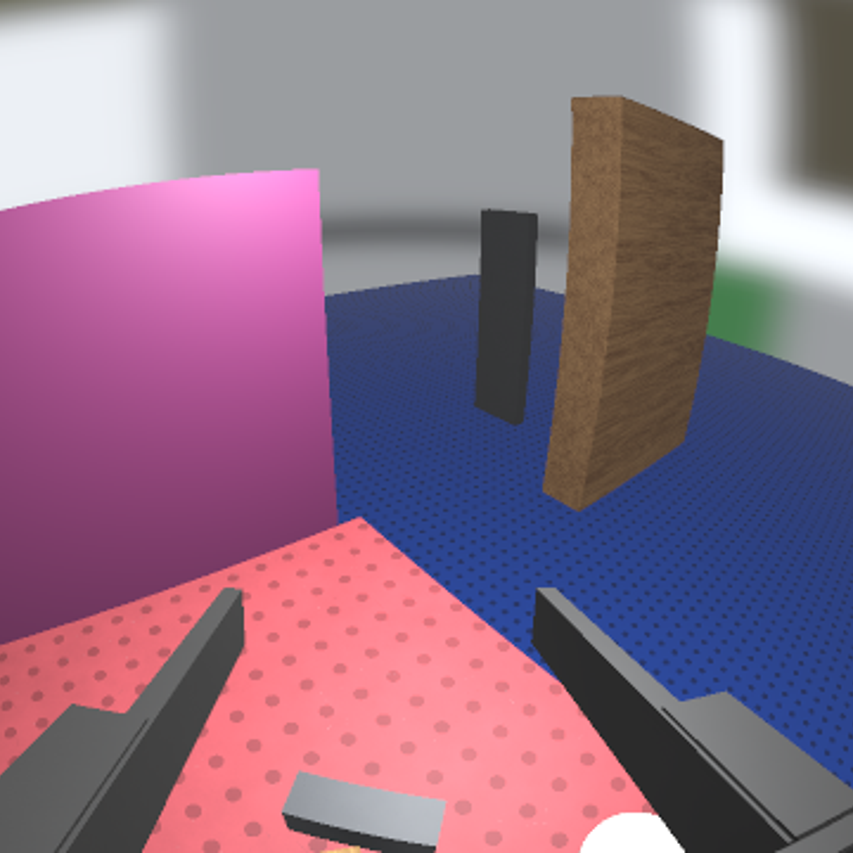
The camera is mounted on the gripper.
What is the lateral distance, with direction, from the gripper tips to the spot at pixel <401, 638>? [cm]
2.9 cm right

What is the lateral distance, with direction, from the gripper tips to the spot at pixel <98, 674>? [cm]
25.8 cm left

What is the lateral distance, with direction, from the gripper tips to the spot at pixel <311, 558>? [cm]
6.5 cm left

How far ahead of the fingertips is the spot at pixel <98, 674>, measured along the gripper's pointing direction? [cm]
26.1 cm

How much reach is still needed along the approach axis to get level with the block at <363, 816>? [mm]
119 mm

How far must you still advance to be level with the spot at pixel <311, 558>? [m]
0.426 m

